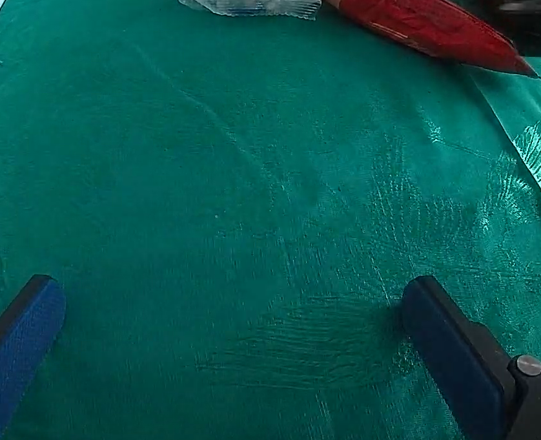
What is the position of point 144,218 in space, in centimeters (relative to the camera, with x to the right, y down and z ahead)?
(-4.3, 0.0, 13.3)

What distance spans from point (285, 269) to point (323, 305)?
0.056 feet

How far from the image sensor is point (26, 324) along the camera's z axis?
3.37 inches

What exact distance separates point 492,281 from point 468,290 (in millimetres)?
12

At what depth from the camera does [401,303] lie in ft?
0.41

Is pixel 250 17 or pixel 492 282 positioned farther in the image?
pixel 250 17

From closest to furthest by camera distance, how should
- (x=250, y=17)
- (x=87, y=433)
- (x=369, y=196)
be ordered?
(x=87, y=433)
(x=369, y=196)
(x=250, y=17)

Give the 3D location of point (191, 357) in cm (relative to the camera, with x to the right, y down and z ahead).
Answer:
(-2.2, 4.1, 11.2)

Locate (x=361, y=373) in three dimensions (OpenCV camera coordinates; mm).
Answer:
(28, 47, 112)

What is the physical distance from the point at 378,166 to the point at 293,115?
4.0cm

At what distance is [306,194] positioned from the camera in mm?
142

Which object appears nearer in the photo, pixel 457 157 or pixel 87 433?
pixel 87 433

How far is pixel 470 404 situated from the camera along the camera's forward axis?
0.246ft

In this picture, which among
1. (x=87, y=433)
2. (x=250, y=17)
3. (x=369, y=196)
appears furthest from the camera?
(x=250, y=17)

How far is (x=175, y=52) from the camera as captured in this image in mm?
174

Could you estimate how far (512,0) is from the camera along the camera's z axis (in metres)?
0.15

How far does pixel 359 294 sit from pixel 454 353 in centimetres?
4.3

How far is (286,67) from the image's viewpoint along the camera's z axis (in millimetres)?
171

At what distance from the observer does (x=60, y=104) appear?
0.15m

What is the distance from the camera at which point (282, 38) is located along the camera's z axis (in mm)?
181

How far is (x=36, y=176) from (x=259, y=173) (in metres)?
0.09

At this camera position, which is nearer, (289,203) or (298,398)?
(298,398)

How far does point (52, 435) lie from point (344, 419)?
0.09m
